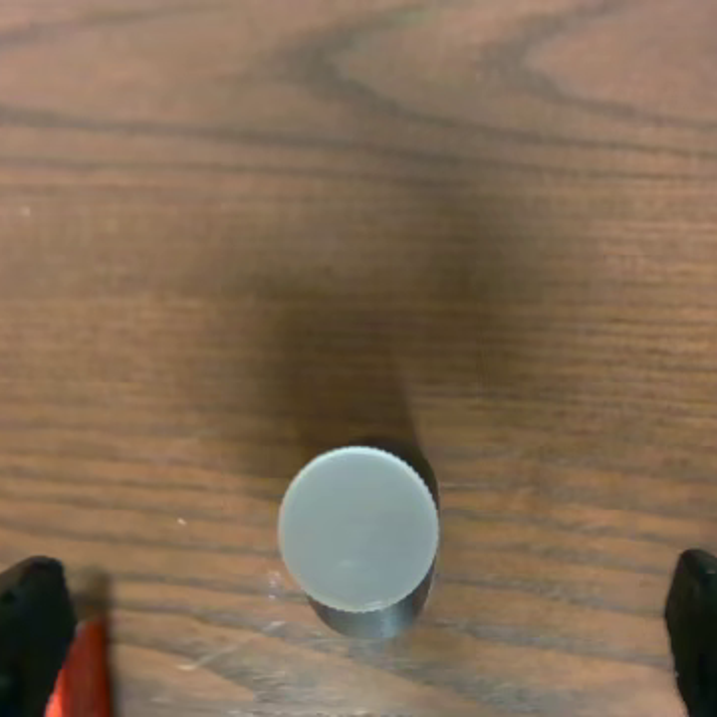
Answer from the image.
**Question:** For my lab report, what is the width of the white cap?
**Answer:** 28 mm

